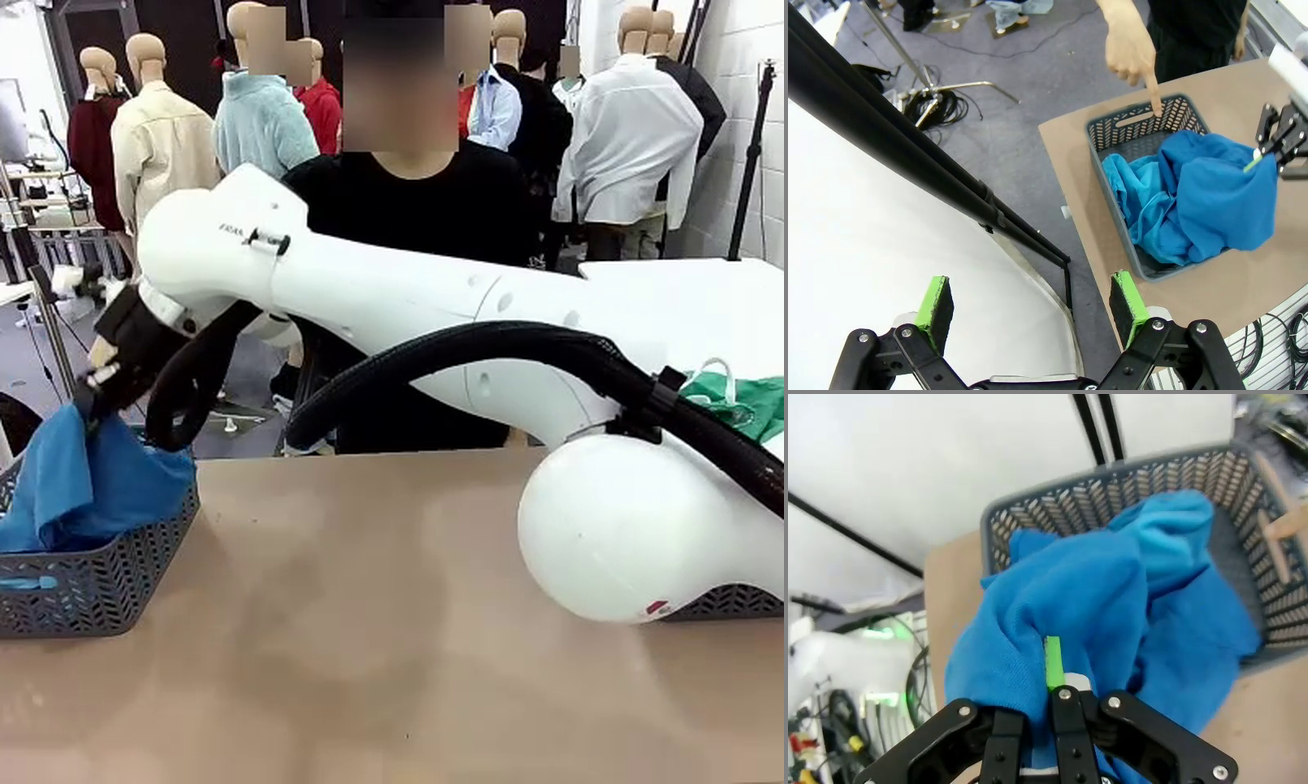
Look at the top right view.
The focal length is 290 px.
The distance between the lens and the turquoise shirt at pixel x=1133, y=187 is 50.3 centimetres.
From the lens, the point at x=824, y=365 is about 22.5 centimetres away.
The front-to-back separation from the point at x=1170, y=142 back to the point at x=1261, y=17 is 115.3 centimetres.
